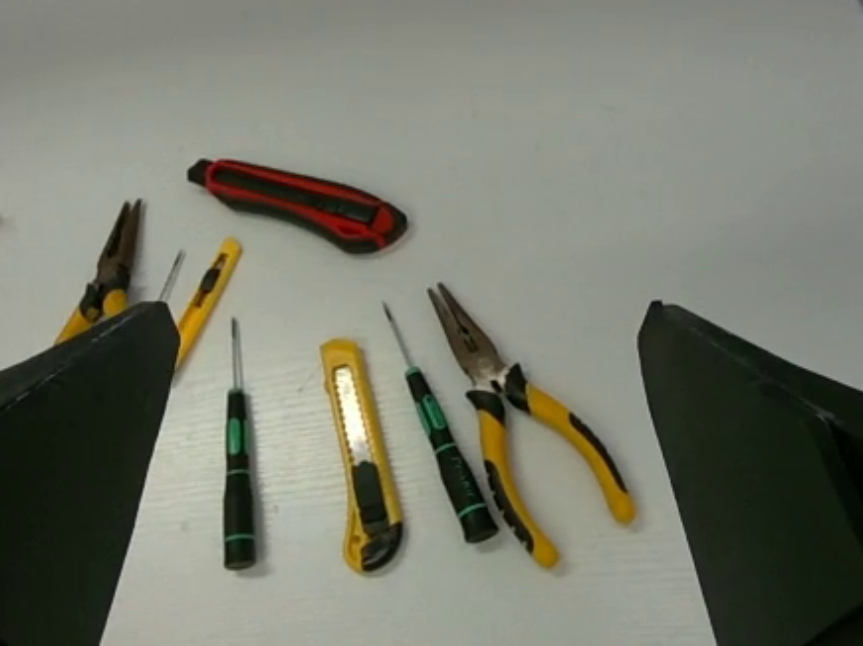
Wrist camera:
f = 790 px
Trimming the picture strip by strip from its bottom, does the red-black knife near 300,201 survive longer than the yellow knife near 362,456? yes
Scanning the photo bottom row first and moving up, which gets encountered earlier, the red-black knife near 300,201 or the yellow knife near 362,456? the yellow knife
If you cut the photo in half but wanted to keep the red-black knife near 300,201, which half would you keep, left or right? left
